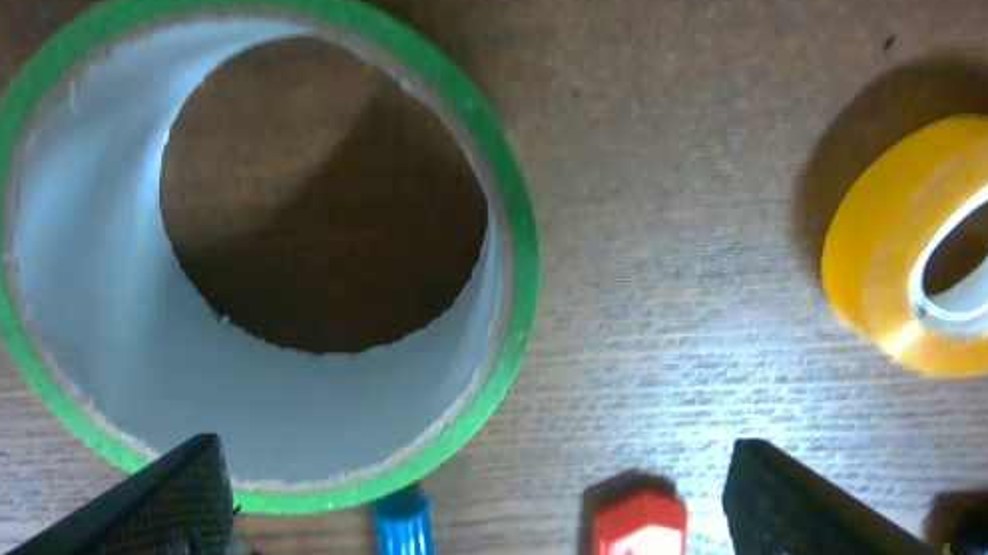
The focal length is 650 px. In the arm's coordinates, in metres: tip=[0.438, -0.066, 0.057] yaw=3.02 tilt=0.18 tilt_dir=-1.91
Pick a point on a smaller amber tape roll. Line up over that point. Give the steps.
Smaller amber tape roll: pixel (977, 160)
Spot straight below the gripper: (478, 413)
Offset right in the image ≈ 0.104 m
Offset up in the image ≈ 0.040 m
Image right, in the arm's axes = (cos(yaw), sin(yaw)) = (cos(3.02), sin(3.02)) = (-0.993, 0.121)
Image up, in the arm's axes = (-sin(yaw), cos(yaw)) = (-0.121, -0.993)
Move = offset right × image right + offset up × image up = 0.104 × (-0.993, 0.121) + 0.040 × (-0.121, -0.993) = (-0.108, -0.027) m
New position = tip + move = (0.438, -0.066) + (-0.108, -0.027) = (0.330, -0.093) m
Distance to move = √((-0.108)² + (-0.027)²) = 0.111 m
Lined up already (within 0.02 m)? 0.111 ≥ 0.02, so no
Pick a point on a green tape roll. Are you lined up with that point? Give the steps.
Green tape roll: pixel (104, 325)
Spot straight below the gripper: (478, 413)
Offset right in the image ≈ -0.068 m
Offset up in the image ≈ 0.011 m
Image right, in the arm's axes = (cos(yaw), sin(yaw)) = (cos(3.02), sin(3.02)) = (-0.993, 0.121)
Image up, in the arm's axes = (-sin(yaw), cos(yaw)) = (-0.121, -0.993)
Move = offset right × image right + offset up × image up = -0.068 × (-0.993, 0.121) + 0.011 × (-0.121, -0.993) = (0.066, -0.019) m
New position = tip + move = (0.438, -0.066) + (0.066, -0.019) = (0.504, -0.085) m
Distance to move = √(0.066² + (-0.019)²) = 0.069 m
Lined up (within 0.02 m)? 0.069 ≥ 0.02, so no
